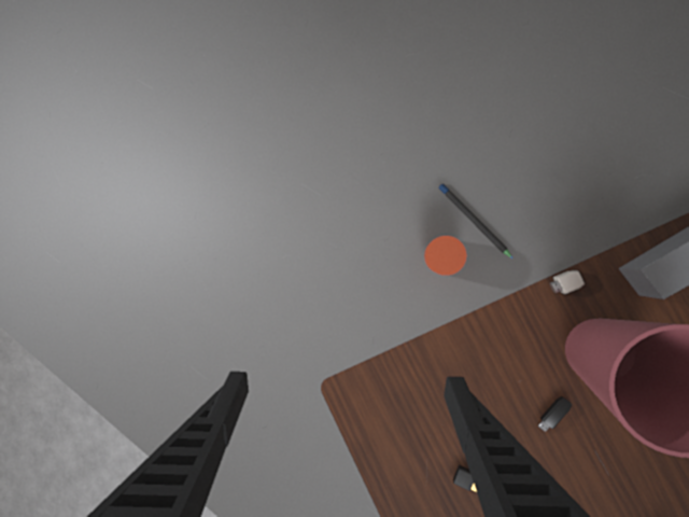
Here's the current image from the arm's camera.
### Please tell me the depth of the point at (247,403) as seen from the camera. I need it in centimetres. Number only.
42.3

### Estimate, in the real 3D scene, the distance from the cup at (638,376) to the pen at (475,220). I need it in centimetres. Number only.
20.8

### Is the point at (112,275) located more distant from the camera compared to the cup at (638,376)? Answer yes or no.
Yes

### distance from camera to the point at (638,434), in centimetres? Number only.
24.8

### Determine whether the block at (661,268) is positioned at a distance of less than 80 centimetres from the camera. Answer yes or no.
Yes

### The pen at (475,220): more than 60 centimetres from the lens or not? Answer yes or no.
No

